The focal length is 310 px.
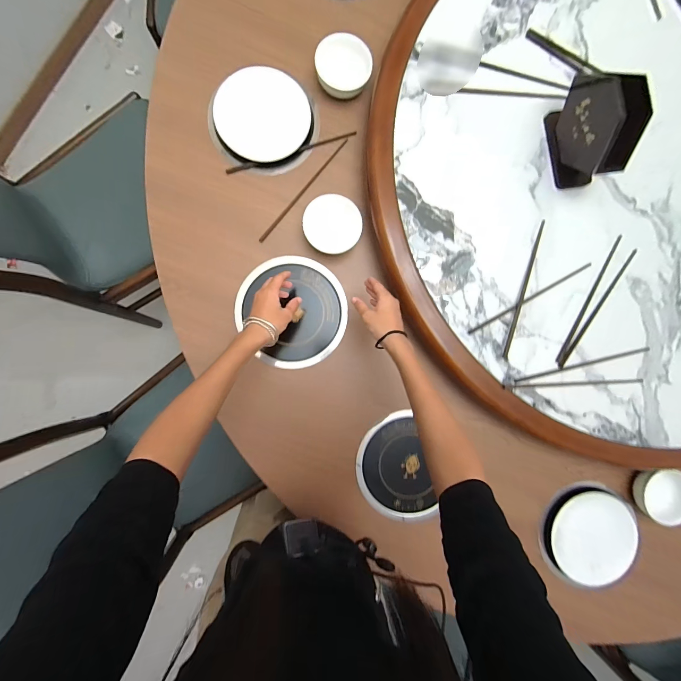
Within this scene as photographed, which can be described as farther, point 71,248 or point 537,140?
point 71,248

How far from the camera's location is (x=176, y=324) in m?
0.619

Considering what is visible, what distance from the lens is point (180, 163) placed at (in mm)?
617

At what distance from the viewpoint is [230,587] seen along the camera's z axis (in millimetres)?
392

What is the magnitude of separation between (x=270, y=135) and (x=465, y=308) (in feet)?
1.703

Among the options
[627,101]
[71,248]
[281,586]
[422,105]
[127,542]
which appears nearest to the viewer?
[127,542]

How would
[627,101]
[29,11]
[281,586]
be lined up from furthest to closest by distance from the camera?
[29,11] > [627,101] > [281,586]

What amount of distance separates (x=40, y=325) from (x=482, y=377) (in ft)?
6.322

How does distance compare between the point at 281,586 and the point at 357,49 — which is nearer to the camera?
the point at 281,586

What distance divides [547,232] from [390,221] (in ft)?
1.070

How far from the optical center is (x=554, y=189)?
1.981ft

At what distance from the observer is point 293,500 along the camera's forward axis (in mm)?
640

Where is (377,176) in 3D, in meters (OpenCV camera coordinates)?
(0.070, -0.309, 0.576)

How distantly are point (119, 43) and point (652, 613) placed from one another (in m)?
2.947

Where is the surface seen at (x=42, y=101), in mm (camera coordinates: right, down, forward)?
(-1335, -1071, 1375)

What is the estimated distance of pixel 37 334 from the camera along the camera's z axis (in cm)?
146.6

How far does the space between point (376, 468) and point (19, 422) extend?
72.60 inches

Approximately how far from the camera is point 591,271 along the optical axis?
605mm

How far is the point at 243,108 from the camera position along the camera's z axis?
60.9 centimetres

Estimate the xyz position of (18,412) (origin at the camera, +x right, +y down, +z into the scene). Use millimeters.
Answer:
(-1568, 351, 1495)

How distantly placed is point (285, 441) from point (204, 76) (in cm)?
75.8

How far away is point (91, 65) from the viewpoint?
1.412 metres
